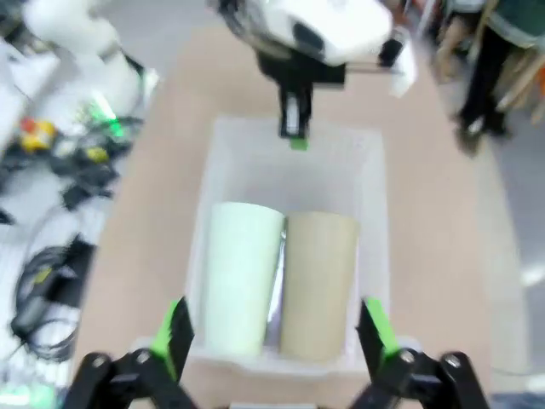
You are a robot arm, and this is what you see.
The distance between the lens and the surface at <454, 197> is 459 millimeters.
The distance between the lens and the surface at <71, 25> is 417 millimeters.
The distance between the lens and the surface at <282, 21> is 189 millimeters.
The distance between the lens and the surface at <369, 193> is 456 millimeters.
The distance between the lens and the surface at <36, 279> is 481 millimeters.
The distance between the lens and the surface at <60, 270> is 488 millimeters.
